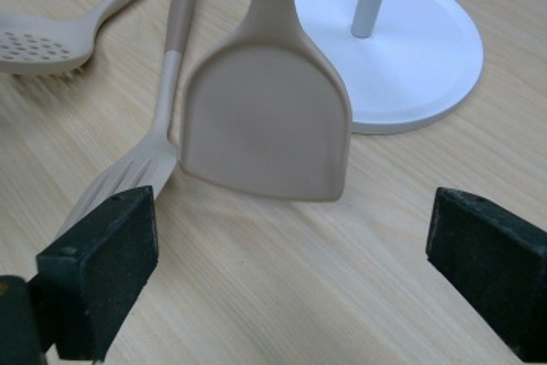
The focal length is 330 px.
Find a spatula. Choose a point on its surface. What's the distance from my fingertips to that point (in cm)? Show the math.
Where the fingertips would meet: at (289, 207), depth ≈ 11.2 cm
Spatula: at (268, 110), depth ≈ 17.4 cm
Ahead = object depth - fingertip depth = 17.4 - 11.2 = 6.2 cm
Right of the fingertips ≈ -0.6 cm
Down from the fingertips ≈ -4.7 cm
Distance = √(ahead² + right² + down²) = √(6.2² + (-0.6)² + (-4.7)²) = 7.8 cm
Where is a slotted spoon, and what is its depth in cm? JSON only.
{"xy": [145, 166], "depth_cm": 20.3}
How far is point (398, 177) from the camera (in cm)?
23.8
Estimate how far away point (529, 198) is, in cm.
23.0
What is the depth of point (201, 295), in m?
0.199
